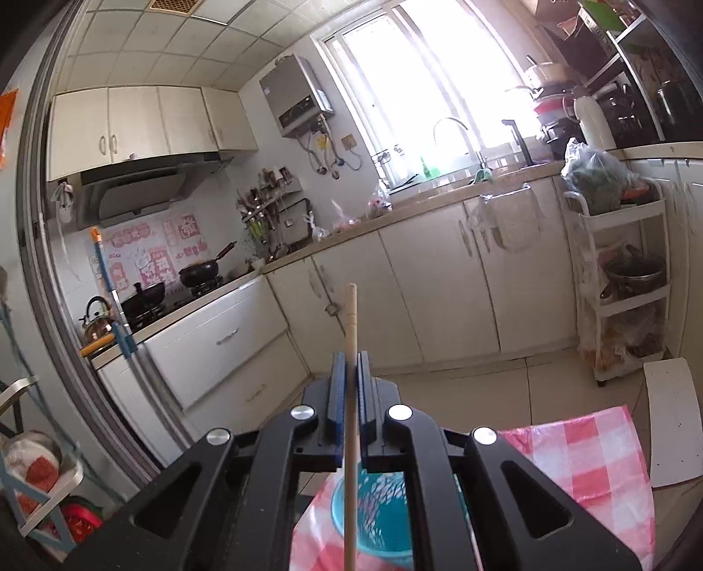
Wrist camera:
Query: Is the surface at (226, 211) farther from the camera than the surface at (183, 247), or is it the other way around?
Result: surface at (226, 211)
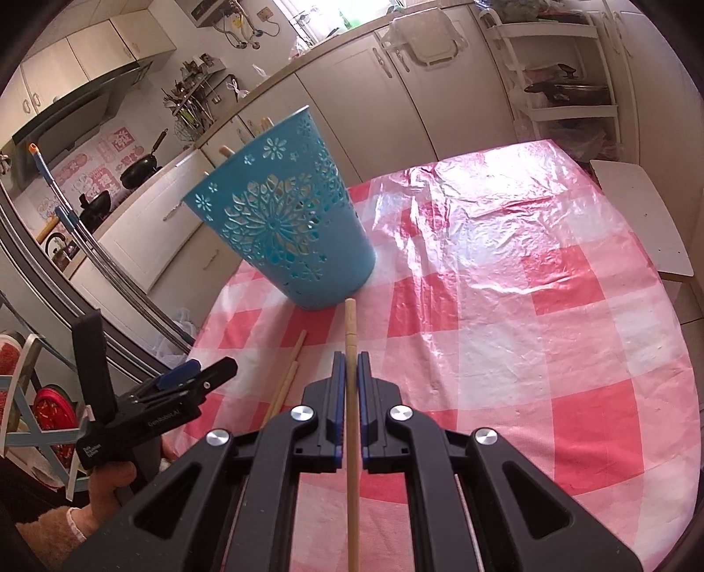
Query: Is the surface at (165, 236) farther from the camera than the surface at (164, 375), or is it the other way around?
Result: surface at (165, 236)
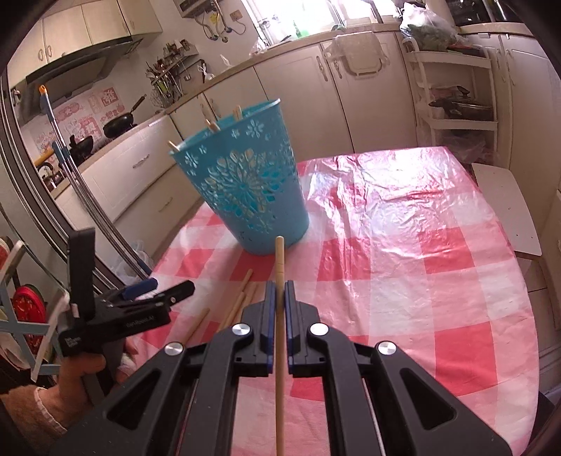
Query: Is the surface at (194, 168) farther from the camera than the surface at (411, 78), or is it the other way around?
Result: surface at (411, 78)
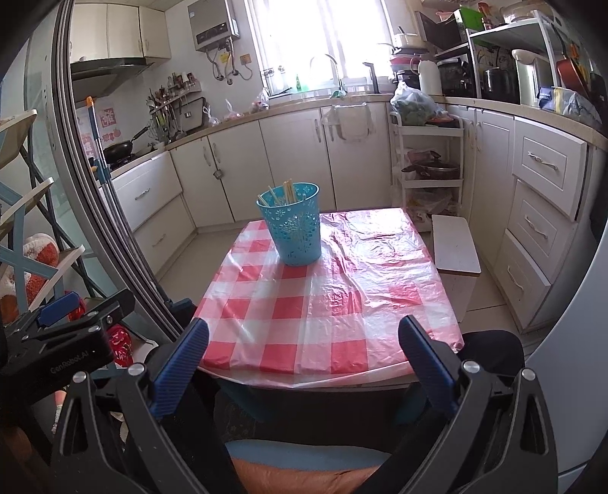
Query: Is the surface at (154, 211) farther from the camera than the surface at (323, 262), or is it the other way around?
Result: surface at (154, 211)
